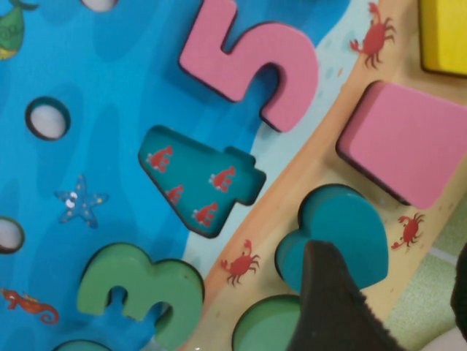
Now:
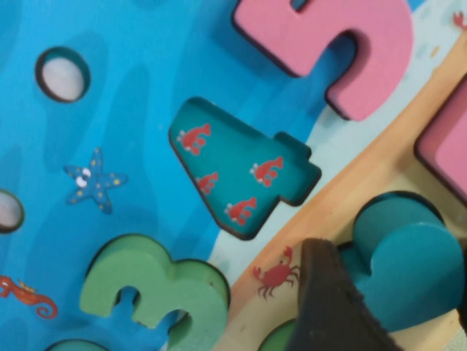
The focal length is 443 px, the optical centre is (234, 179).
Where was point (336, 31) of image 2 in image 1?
[258, 65]
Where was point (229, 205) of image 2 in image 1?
[195, 210]
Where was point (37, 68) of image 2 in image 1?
[26, 115]
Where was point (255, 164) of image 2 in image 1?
[212, 175]
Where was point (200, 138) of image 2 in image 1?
[165, 158]
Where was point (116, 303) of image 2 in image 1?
[108, 303]
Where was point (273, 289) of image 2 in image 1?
[240, 277]
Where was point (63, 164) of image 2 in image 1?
[54, 191]
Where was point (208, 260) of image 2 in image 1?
[182, 258]
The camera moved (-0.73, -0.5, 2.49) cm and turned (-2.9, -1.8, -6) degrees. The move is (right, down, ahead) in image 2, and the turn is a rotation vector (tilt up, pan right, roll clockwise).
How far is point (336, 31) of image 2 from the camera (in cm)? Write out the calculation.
In image 1: (258, 65)
Lens distortion: small
Without the rotation = (258, 65) rotated by (2.9, 1.8, 6) degrees = (286, 44)
Parallax in x = 286 - 336 = -50 px
Pixels from centre = 286 - 234 = 52 px
Depth = (focal length * move right - pixels from centre * move ahead) / parallax = (443 * (-0.73) - 52 * 2.49) / (-50) = (-323.39 - 129.48) / (-50) = -452.87 / (-50) = 9.1 cm
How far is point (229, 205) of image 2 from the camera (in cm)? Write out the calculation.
In image 1: (195, 210)
Lens distortion: small
Without the rotation = (195, 210) rotated by (2.9, 1.8, 6) degrees = (207, 184)
Parallax in x = 207 - 229 = -22 px
Pixels from centre = 207 - 234 = -27 px
Depth = (focal length * move right - pixels from centre * move ahead) / parallax = (443 * (-0.73) - (-27) * 2.49) / (-22) = (-323.39 - (-67.23)) / (-22) = -256.16 / (-22) = 11.6 cm
